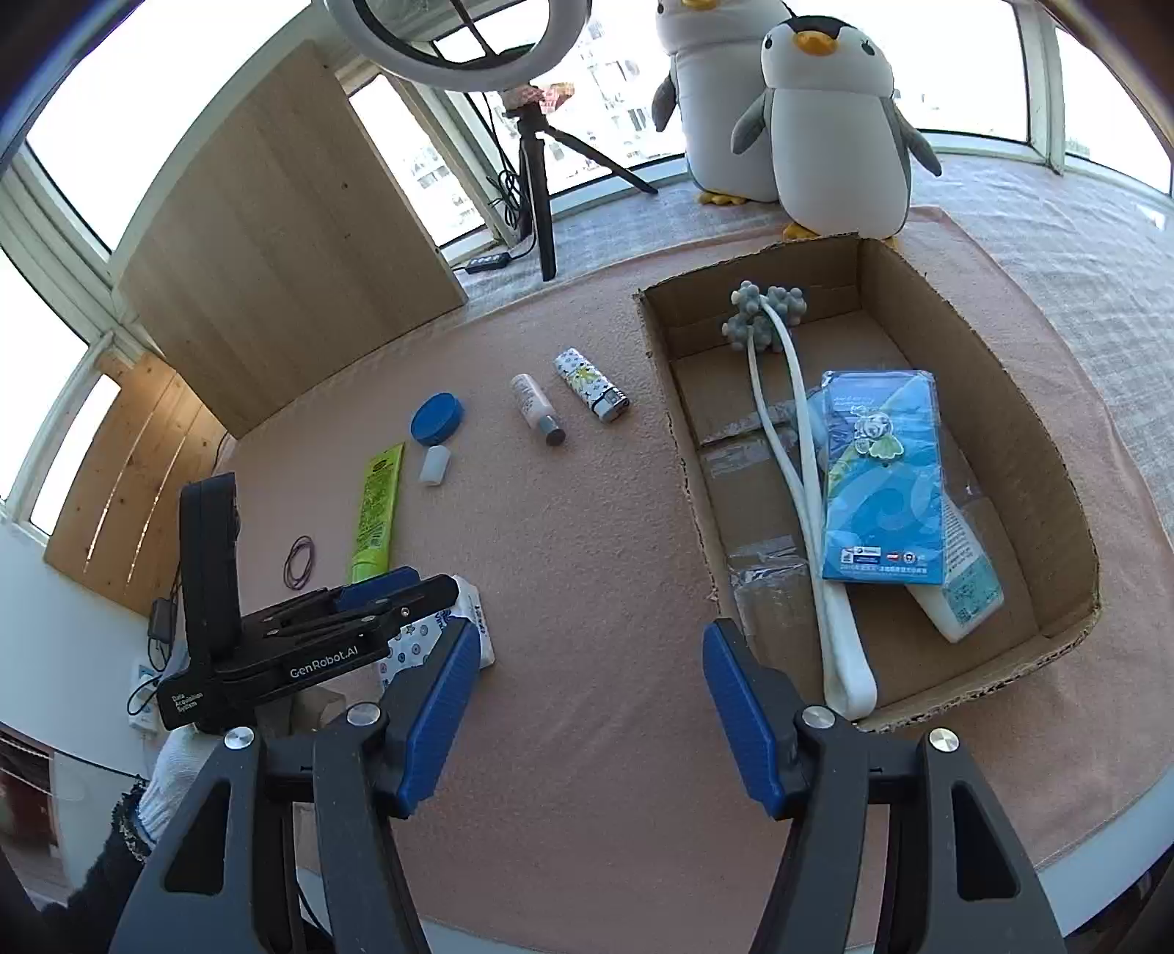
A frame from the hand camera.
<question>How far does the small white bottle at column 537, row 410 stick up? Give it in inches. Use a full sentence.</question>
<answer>As it sits, the small white bottle at column 537, row 410 is 0.8 inches tall.</answer>
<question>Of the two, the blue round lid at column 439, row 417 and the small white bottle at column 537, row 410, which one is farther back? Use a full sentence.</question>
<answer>As for the blue round lid at column 439, row 417 and the small white bottle at column 537, row 410, the farther away is the blue round lid.</answer>
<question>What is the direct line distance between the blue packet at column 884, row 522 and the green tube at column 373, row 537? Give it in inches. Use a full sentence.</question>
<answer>From the blue packet at column 884, row 522 to the green tube at column 373, row 537 it is 13.1 inches.</answer>
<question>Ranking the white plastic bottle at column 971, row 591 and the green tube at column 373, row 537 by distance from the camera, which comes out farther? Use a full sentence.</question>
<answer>Given the white plastic bottle at column 971, row 591 and the green tube at column 373, row 537, the farther one from the lens is the green tube.</answer>
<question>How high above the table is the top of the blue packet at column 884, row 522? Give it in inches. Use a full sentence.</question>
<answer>The top of the blue packet at column 884, row 522 is 2.0 inches above the table.</answer>
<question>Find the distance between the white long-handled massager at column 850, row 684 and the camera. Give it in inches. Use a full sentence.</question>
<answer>Along the camera's viewing axis, the white long-handled massager at column 850, row 684 is 5.9 inches out.</answer>
